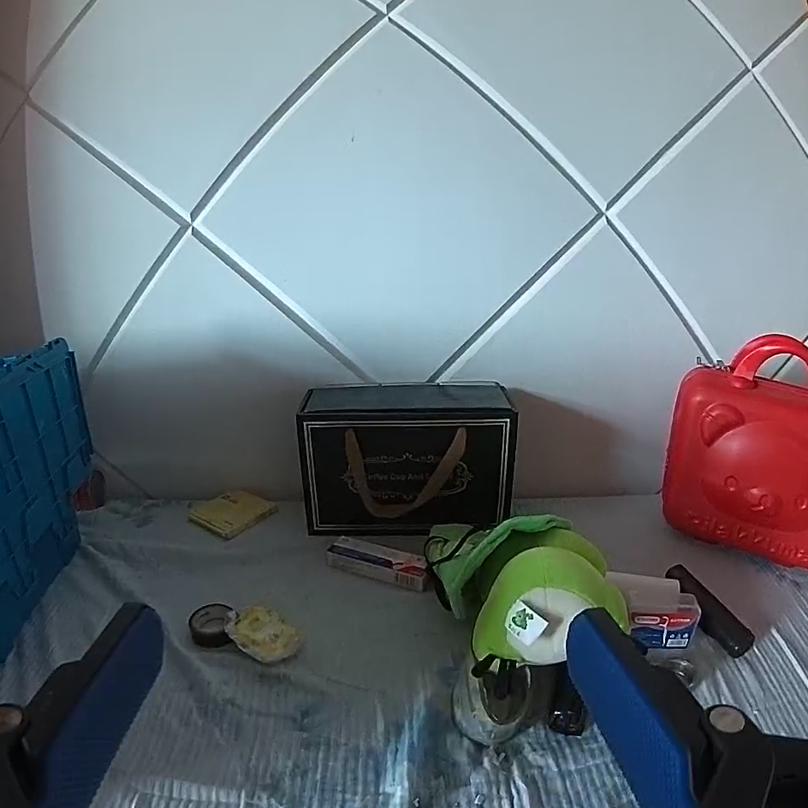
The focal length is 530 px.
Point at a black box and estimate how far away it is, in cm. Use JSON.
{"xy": [430, 444], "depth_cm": 65.4}
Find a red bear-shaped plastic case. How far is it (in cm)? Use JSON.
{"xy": [763, 460], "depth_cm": 51.9}
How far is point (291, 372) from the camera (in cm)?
76.7
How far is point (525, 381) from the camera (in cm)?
74.8
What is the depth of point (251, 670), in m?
0.501
